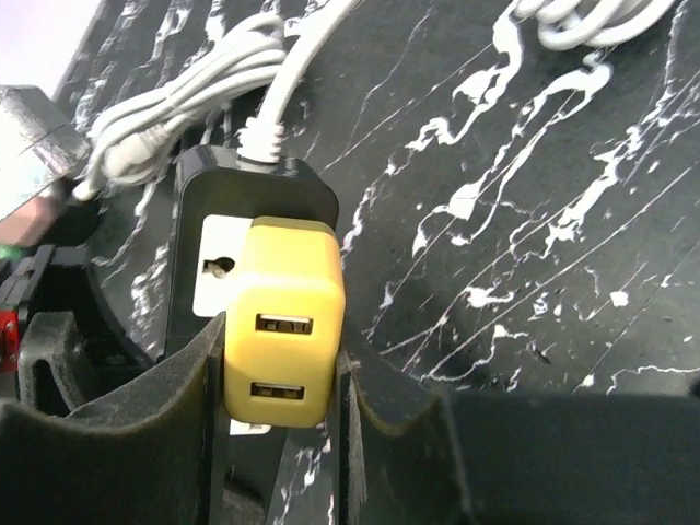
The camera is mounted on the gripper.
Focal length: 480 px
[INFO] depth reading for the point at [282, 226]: 134 millimeters.
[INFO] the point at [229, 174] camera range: 134 millimeters.
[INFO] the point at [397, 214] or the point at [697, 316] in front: The point at [697, 316].
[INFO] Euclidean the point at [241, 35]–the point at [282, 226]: 187 millimeters.
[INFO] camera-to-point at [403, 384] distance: 88 millimeters.
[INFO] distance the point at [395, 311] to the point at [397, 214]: 51 millimeters.
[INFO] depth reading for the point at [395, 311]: 245 millimeters.
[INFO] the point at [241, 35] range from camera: 270 millimeters.
